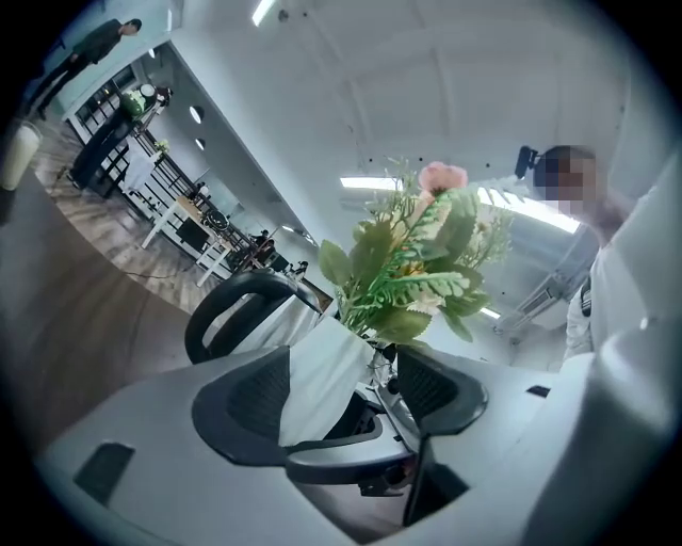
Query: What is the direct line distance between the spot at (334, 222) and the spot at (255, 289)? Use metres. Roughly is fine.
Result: Approximately 4.4 m
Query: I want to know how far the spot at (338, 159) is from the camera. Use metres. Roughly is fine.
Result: Approximately 3.0 m
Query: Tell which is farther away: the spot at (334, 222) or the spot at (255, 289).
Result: The spot at (334, 222)
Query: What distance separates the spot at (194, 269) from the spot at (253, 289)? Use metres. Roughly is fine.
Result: Approximately 2.8 m
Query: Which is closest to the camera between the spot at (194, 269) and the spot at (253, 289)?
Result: The spot at (253, 289)
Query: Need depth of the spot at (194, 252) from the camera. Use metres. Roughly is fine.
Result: Approximately 2.3 m
